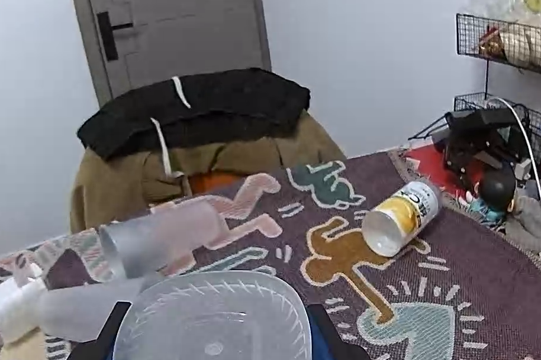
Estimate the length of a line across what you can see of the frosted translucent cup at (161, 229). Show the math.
True size ~ 7.2 cm
Edges: (156, 211), (171, 262)
Apparent size = sqrt((171 - 156)**2 + (262 - 211)**2) = 53 px
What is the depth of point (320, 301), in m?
0.39
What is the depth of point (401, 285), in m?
0.38
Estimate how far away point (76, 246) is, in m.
0.51
